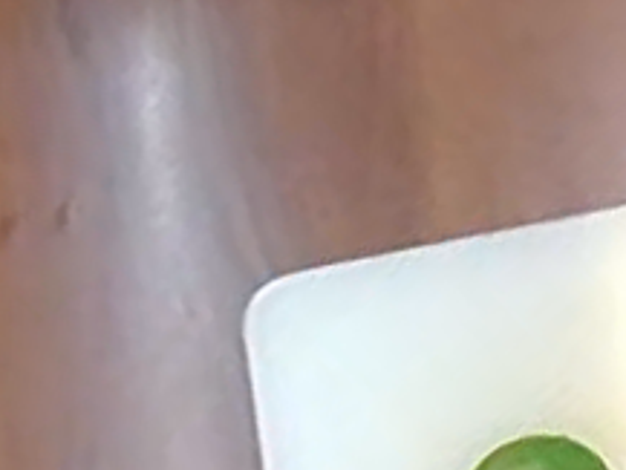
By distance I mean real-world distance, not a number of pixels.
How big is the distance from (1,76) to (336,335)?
0.431 feet

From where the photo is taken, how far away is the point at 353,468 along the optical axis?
1.411ft

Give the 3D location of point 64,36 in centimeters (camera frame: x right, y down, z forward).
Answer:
(-7.2, -5.8, 50.4)

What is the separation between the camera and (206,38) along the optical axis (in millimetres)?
497

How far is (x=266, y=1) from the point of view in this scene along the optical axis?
500 millimetres

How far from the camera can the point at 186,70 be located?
495mm

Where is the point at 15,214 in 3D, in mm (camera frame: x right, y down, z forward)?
(-82, -6, 484)

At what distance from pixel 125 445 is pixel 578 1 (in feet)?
0.59

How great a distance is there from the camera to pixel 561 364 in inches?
16.83

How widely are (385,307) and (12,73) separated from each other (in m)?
0.14

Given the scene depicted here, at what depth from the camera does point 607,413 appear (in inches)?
16.56

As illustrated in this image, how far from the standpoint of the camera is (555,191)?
0.46 meters

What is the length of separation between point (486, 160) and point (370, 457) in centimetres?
9.4

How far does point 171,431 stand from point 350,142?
0.10 metres

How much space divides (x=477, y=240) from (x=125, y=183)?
0.10 meters

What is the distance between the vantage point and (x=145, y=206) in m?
0.48

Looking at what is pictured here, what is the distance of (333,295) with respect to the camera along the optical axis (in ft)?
1.47

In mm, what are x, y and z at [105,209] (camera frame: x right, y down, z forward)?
(-58, -7, 483)
